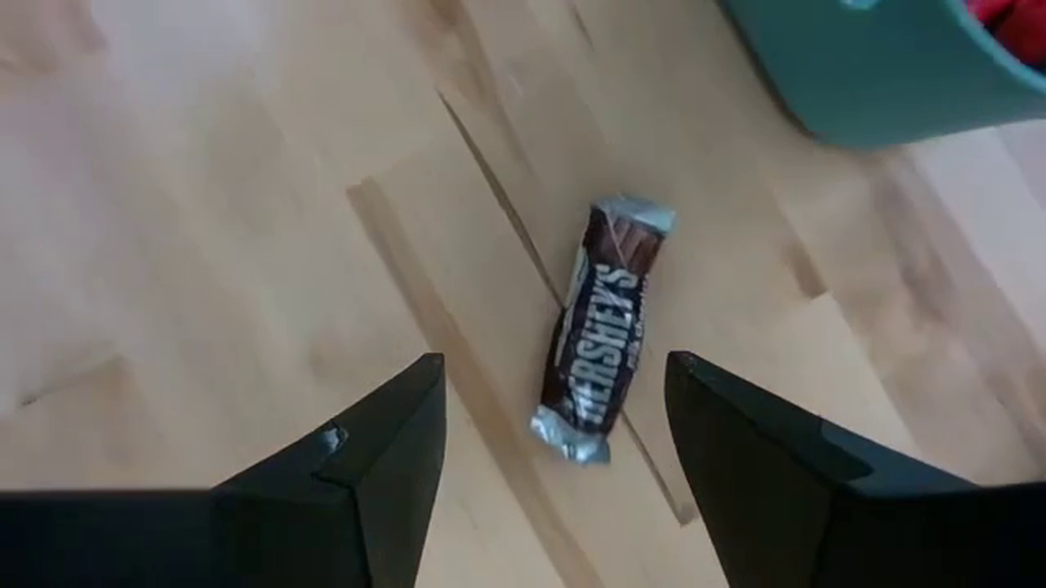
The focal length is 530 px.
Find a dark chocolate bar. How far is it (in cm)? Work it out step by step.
Pixel: (597, 340)
Edge pixels: (565, 455), (638, 199)
Size in the image = sqrt((638 - 565)**2 + (455 - 199)**2) = 266 px
Physical size ~ 8.7 cm
Depth = focal length * physical size / size in the image = 530 * 8.7 / 266 = 17.3 cm
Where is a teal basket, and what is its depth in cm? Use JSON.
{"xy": [891, 72], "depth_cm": 13.5}
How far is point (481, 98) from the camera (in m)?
0.182
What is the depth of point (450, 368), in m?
0.176
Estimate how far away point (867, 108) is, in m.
0.152
